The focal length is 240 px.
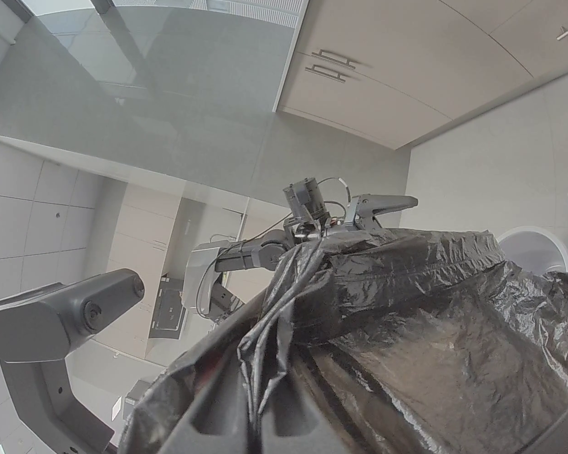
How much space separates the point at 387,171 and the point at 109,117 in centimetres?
147.7

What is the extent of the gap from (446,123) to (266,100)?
818mm

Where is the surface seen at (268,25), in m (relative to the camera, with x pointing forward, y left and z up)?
(1.080, 0.048, 1.138)

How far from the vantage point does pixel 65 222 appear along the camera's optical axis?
6.815ft

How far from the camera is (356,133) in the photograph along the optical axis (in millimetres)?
1135

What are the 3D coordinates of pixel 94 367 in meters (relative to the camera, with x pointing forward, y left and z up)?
(2.655, 2.905, -2.291)

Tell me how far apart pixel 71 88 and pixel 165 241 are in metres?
1.95

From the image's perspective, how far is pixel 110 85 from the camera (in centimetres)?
92.1

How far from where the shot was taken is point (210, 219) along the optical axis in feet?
9.59

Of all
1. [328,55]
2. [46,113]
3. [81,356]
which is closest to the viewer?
[328,55]

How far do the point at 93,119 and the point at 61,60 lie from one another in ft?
1.95

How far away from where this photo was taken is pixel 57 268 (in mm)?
2023

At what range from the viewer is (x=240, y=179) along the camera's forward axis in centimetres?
105.3

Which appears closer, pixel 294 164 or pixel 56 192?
pixel 294 164

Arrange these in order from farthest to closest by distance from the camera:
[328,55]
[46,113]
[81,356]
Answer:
[81,356]
[46,113]
[328,55]

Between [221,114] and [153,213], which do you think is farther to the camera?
[153,213]

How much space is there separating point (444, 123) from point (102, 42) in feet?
6.04

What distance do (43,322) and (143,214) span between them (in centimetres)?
286.8

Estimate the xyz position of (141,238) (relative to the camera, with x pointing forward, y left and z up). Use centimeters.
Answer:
(248.2, 167.6, -14.5)

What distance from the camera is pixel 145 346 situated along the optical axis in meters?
2.48

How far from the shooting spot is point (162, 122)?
0.98 m

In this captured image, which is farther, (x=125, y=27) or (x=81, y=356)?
(x=81, y=356)

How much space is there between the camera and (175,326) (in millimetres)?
2799
